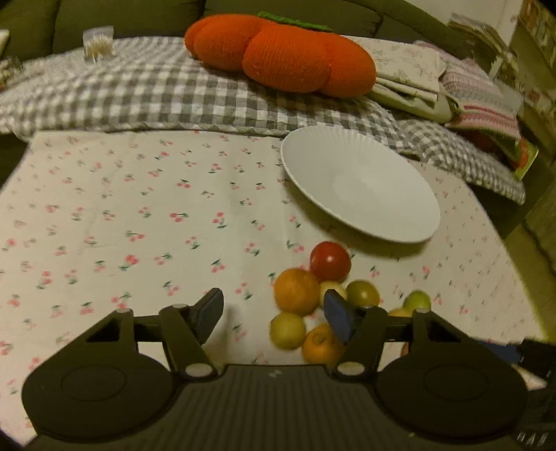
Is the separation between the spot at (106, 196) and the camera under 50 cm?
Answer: Yes
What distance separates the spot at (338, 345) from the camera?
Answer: 16.3 cm
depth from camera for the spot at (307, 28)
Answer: 34.5 cm
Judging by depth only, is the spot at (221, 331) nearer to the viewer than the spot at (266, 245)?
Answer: Yes
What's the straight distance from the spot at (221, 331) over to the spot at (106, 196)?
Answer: 18.6 cm
